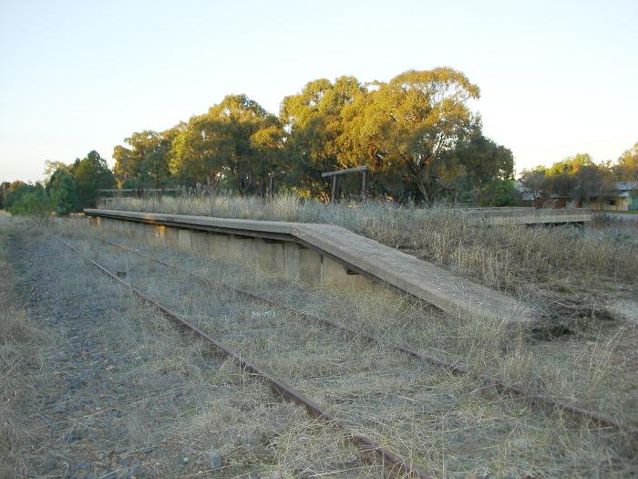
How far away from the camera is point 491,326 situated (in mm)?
5703

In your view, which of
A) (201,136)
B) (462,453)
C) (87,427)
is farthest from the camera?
(201,136)

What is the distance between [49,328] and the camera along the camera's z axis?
308 inches

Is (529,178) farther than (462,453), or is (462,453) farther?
(529,178)

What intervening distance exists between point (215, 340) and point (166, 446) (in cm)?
242

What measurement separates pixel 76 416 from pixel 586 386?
13.4ft

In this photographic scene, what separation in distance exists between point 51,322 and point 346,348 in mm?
4742

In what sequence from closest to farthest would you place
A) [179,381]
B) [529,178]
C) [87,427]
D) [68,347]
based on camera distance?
[87,427] < [179,381] < [68,347] < [529,178]

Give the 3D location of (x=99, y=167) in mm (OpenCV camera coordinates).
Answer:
(-19955, -6555, 51438)

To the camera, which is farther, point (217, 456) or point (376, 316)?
point (376, 316)

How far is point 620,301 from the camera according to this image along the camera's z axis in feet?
24.2

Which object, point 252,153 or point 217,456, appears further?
point 252,153

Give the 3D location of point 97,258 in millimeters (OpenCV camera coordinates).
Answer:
(-6406, 555, 16375)

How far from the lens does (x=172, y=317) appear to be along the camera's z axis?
25.3ft

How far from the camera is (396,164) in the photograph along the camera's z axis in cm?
3281

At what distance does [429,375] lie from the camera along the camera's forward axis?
5047 mm

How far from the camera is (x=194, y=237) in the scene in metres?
17.1

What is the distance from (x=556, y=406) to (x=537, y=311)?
274 cm

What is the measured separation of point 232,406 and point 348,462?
52.1 inches

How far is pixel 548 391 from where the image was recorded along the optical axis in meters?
4.29

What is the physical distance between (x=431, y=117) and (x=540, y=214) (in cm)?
1544

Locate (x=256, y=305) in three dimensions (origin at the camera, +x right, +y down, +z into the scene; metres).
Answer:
(-0.95, 1.00, 8.59)

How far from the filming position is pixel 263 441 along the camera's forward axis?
13.1 ft
